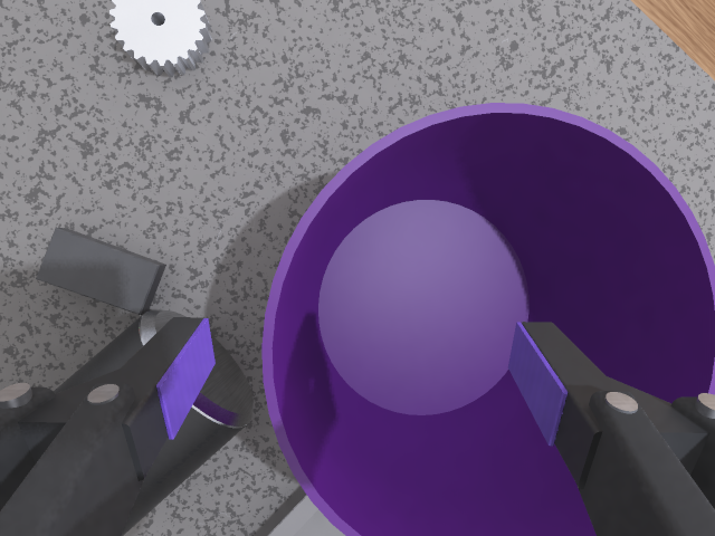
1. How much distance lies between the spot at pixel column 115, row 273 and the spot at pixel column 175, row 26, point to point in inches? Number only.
5.3
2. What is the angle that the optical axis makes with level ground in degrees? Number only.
83
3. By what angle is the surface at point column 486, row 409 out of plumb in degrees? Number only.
23
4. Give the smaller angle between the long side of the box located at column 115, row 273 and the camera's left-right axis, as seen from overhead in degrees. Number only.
21
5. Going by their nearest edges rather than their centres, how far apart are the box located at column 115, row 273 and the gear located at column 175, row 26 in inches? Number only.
3.9
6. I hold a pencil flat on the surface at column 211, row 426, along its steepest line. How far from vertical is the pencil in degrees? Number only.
54
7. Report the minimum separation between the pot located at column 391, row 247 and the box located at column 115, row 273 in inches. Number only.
3.0
